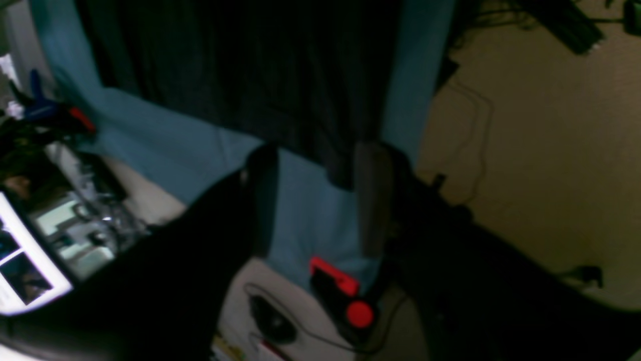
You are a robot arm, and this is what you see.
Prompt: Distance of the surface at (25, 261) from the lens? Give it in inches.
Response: Roughly 24.5 in from the viewpoint.

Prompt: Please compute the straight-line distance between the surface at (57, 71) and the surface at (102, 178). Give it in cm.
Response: Just about 26.2 cm.

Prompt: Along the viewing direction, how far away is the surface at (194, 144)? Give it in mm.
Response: That's 333 mm.

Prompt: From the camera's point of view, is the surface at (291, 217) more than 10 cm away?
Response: Yep

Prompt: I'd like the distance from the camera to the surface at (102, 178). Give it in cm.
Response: It's roughly 67.9 cm from the lens.

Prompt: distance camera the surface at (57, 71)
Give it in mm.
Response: Around 520 mm.

